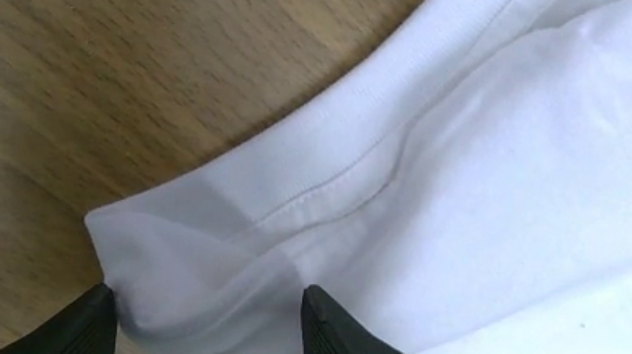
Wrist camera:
<question>what's the side-to-side gap from the fingers to the white cloth seen at (514, 192)</question>
<answer>About 7.5 cm right, I think.</answer>
<question>How much does the wrist need to advance for the fingertips to be even with the white cloth seen at (514, 192)?</question>
<answer>Close to 2.2 cm.</answer>
